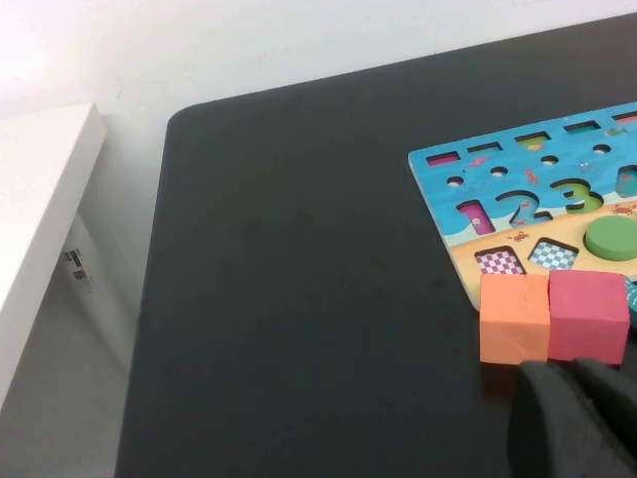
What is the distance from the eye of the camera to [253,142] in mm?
552

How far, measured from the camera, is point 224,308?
0.392 meters

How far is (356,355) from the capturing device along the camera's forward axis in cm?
34.6

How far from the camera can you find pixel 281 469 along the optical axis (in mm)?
300

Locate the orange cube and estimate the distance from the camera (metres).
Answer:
[514,319], 0.314 metres

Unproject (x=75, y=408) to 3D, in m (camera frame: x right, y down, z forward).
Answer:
(-0.328, 0.230, 0.849)

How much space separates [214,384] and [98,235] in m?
0.483

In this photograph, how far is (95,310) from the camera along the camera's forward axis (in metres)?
0.740

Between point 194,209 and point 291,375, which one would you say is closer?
point 291,375

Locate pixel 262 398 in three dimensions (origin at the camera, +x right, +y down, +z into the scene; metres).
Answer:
(-0.030, 0.086, 0.334)

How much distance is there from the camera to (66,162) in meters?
0.592

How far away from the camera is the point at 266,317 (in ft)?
1.247

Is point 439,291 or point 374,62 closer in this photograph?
point 439,291

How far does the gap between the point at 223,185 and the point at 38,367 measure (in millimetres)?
452

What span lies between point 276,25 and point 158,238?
0.276 metres

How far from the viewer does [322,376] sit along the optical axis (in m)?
0.338

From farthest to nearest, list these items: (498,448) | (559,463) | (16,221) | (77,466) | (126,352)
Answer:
1. (77,466)
2. (126,352)
3. (16,221)
4. (498,448)
5. (559,463)

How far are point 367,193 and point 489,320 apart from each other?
174mm
